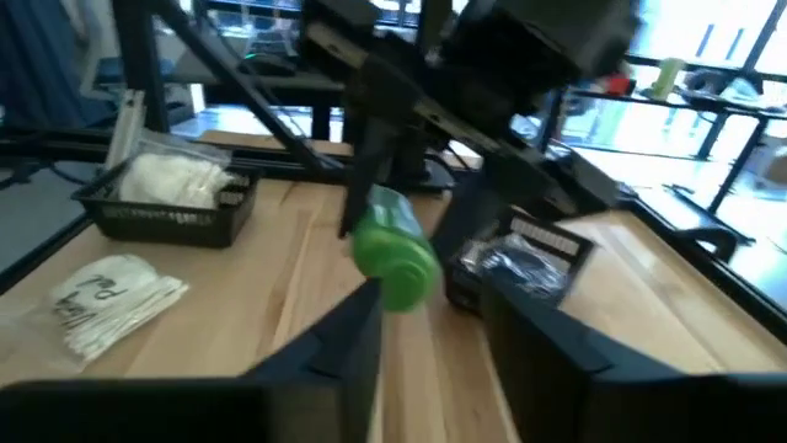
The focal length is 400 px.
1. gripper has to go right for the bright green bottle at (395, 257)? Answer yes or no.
No
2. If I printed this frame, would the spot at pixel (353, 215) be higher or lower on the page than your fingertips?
In the frame, the spot at pixel (353, 215) appears higher than the fingertips.
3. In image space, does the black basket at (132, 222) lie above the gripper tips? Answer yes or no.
Yes.
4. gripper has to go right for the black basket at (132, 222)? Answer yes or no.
No
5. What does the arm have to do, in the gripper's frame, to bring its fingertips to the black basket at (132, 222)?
In the end effector's own frame, reaching the black basket at (132, 222) takes a move of 11.0 inches left, 3.3 inches down and 10.7 inches forward.
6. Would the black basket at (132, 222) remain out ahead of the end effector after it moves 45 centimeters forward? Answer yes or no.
No
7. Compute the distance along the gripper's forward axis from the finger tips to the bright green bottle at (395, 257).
Ignoring sideways offset, the bright green bottle at (395, 257) is ahead of the fingertips along the gripper's pointing direction by 1.4 inches.
